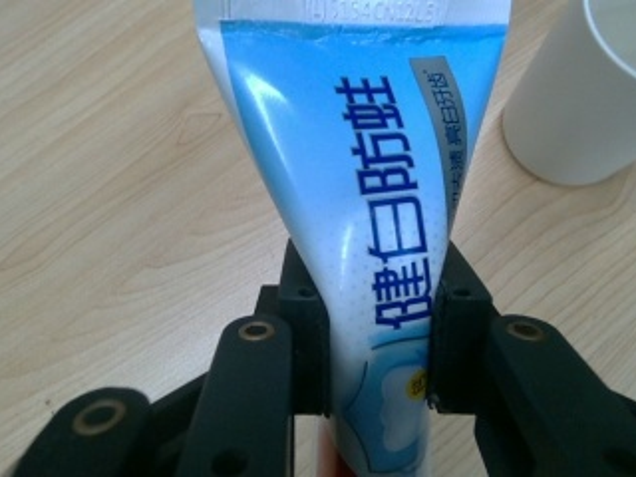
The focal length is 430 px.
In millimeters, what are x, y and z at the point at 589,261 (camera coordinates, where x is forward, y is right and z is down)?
(226, 144, 12)

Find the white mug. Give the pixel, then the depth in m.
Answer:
(621, 96), 0.156 m

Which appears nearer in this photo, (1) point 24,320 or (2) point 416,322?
(2) point 416,322

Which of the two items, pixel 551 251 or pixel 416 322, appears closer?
pixel 416 322

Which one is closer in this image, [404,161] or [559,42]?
[404,161]

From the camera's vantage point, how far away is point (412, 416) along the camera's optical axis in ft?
0.280

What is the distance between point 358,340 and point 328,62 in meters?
0.052

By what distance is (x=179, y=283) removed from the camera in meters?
0.237

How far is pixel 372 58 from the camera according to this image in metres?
0.080

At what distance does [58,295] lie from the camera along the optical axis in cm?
24.0

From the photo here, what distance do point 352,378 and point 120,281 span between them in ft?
0.640

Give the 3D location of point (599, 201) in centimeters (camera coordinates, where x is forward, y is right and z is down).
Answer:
(23.3, 15.4, -2.0)

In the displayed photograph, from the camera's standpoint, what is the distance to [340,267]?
0.078 m

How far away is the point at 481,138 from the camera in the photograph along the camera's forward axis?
24.5cm

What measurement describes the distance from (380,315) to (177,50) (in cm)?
25.5

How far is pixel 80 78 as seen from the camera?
0.272 meters

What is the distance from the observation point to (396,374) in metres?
0.082
